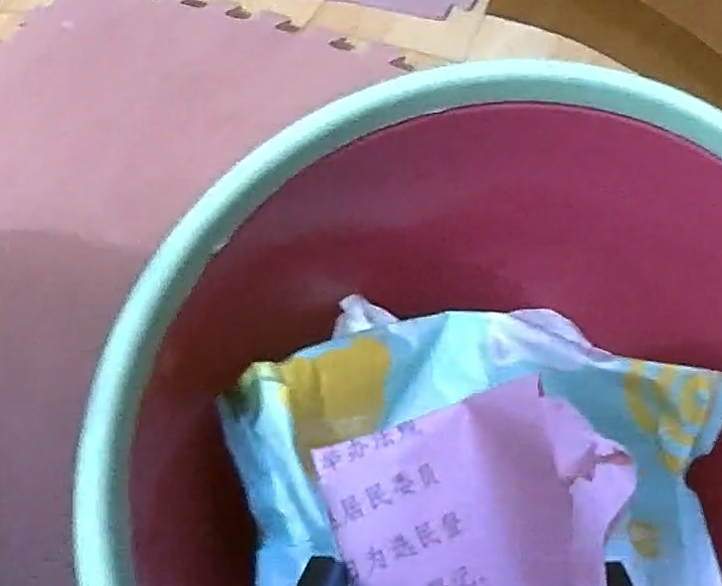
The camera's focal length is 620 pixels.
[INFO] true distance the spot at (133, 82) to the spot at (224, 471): 47.4 cm.
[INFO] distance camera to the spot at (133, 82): 53.8 cm.
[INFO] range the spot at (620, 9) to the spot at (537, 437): 55.6 cm.
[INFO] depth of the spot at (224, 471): 18.3 cm.
